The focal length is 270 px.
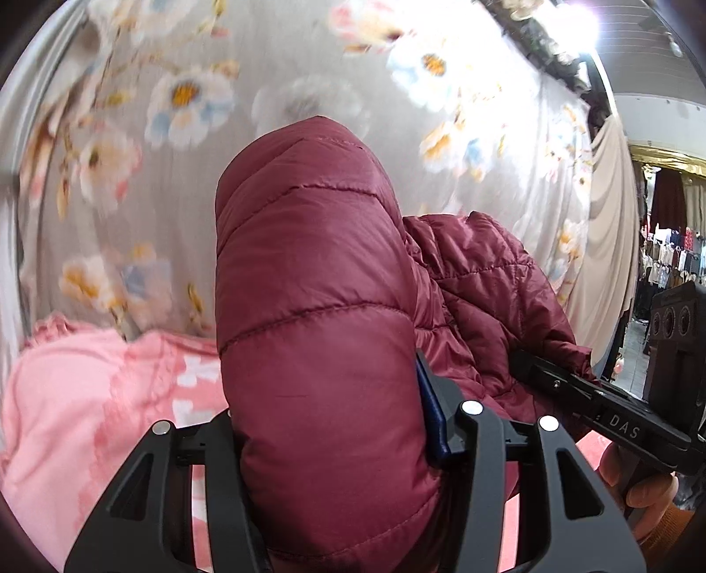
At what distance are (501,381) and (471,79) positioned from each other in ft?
2.398

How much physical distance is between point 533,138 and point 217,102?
3.017 ft

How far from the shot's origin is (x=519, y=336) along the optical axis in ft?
0.501

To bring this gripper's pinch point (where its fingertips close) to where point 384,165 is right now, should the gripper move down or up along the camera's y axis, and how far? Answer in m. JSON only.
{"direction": "up", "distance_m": 0.272}

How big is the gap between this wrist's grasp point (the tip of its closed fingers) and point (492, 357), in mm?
93

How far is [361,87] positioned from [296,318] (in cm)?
51.1

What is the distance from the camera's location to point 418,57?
425 millimetres

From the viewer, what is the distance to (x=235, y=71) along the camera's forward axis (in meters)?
0.325

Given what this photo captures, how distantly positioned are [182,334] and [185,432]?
0.564 meters

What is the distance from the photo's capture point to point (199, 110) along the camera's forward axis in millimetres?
335

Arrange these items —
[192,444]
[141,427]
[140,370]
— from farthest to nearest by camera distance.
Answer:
[140,370], [141,427], [192,444]

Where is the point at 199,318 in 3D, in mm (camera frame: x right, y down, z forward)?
(-329, 69, 513)

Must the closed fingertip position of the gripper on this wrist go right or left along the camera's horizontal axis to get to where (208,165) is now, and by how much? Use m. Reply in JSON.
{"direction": "left", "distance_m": 0.246}

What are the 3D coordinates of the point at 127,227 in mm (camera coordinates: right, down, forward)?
(-421, -108, 367)

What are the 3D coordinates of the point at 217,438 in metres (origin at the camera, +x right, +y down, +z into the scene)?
(-0.039, 0.044, 0.062)

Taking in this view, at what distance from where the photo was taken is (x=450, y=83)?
0.484 metres

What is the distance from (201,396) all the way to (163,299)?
212 millimetres

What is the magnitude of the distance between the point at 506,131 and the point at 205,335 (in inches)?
38.29

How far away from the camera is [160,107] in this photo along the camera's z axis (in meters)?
0.302

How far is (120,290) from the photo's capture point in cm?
41.1

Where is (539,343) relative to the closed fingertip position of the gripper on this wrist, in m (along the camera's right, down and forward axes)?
(0.126, 0.004, 0.018)

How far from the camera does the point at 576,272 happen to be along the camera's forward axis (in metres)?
0.783

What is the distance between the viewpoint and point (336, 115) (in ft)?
1.371

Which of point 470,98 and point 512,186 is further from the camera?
point 512,186

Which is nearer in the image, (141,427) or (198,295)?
(141,427)

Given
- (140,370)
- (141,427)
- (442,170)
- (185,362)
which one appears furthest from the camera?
(442,170)

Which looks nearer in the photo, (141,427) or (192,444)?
(192,444)
